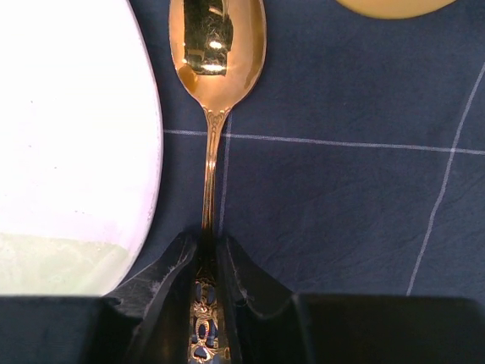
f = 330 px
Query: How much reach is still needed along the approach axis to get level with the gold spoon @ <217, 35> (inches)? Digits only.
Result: 1.3
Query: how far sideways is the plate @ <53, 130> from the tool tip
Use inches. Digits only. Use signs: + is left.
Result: 2.4
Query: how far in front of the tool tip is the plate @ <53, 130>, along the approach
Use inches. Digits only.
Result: 0.9
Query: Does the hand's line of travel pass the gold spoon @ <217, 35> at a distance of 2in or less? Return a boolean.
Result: False
